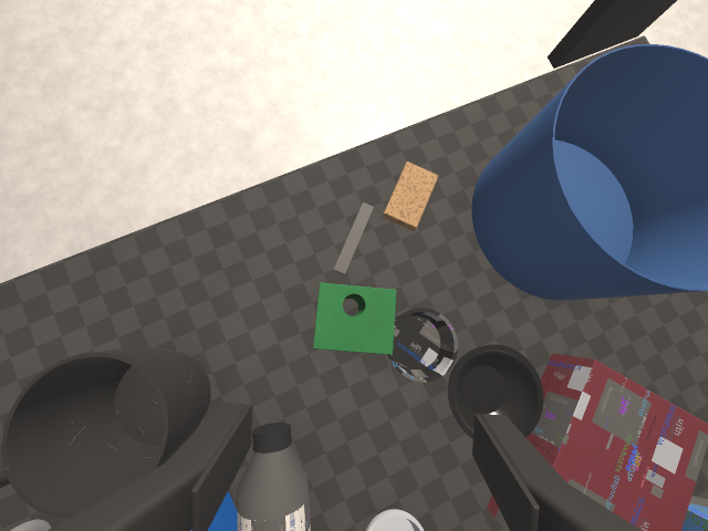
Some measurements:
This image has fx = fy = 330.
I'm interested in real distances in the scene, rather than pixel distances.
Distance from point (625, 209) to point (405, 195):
9.4 in
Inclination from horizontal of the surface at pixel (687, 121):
90 degrees
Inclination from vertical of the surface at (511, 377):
52 degrees
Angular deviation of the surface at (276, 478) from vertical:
58 degrees
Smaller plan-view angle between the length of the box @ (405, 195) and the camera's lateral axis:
66 degrees
